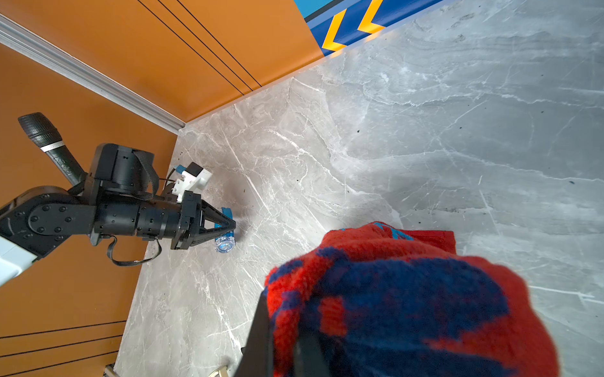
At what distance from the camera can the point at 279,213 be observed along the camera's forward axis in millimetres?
426

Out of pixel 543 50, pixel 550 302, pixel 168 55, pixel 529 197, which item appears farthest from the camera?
pixel 168 55

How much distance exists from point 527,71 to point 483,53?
0.059 m

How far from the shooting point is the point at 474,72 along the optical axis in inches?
12.39

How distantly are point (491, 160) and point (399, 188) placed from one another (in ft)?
0.355

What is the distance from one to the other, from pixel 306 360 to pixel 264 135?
1.622 ft

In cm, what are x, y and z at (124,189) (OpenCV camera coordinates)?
(-26.2, 0.1, 31.0)

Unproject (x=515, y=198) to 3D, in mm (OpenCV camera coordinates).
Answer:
(241, 10, 255)

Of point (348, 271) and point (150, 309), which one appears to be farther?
point (150, 309)

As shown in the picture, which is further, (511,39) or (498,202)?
(511,39)

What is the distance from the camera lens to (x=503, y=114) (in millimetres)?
282

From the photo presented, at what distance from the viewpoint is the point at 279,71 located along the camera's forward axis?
0.568m

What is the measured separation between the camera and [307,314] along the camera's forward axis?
0.069m

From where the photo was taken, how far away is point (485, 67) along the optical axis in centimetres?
30.9

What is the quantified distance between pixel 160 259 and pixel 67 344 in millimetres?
281

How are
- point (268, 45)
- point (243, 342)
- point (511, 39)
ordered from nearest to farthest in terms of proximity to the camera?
point (511, 39), point (243, 342), point (268, 45)

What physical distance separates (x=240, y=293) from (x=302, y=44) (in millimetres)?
520

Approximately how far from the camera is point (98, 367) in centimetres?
58.8

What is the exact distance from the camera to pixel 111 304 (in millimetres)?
618

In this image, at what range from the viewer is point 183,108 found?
73.9 cm

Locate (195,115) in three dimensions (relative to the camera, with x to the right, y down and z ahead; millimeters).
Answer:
(-391, -249, 772)

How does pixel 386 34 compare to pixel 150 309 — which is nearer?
pixel 386 34

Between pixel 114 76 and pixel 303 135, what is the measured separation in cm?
62.2
